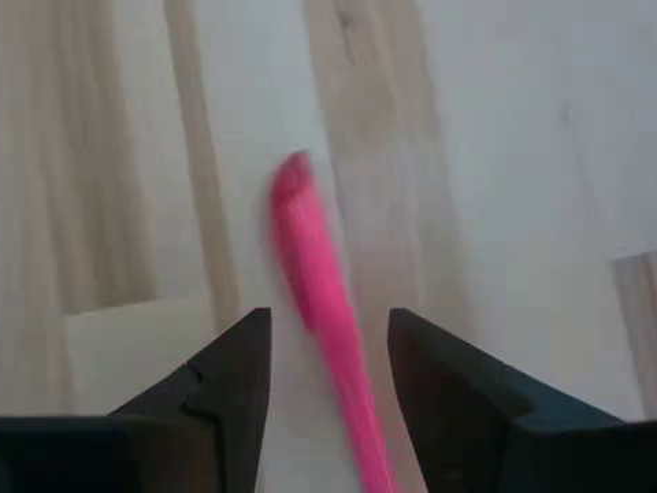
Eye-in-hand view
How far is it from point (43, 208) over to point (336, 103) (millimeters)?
around 95 mm

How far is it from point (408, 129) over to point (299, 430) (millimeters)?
around 101 mm

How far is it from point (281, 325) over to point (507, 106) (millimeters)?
around 105 mm

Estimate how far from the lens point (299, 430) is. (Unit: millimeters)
around 134 mm

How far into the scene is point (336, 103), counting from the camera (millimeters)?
around 144 mm

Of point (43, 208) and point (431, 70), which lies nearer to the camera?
point (43, 208)

